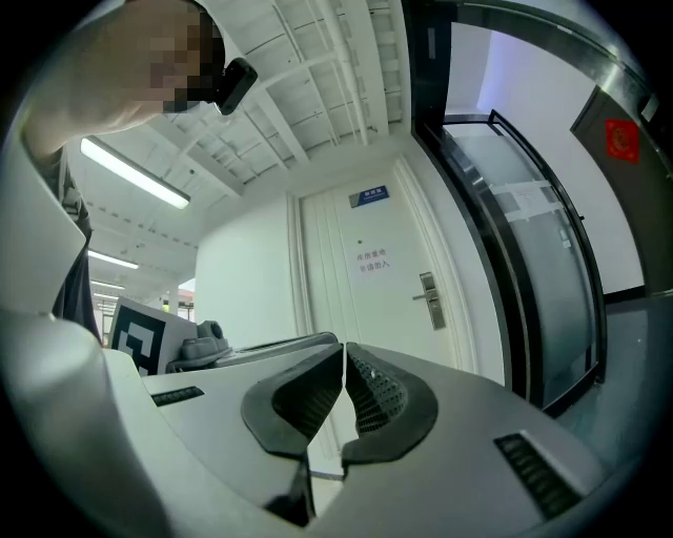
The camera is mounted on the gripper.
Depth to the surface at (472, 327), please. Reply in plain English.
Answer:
From where the picture was taken, the surface at (472, 327) is about 27.1 in away.
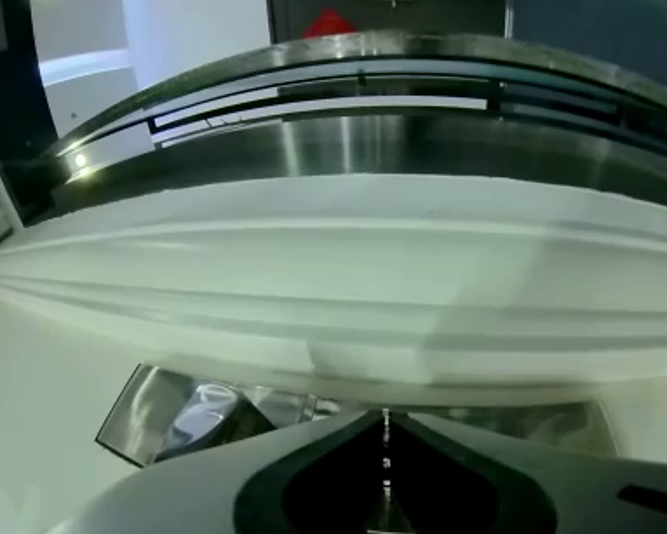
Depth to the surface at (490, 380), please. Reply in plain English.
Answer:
From where the picture was taken, the surface at (490, 380) is about 4.8 in away.
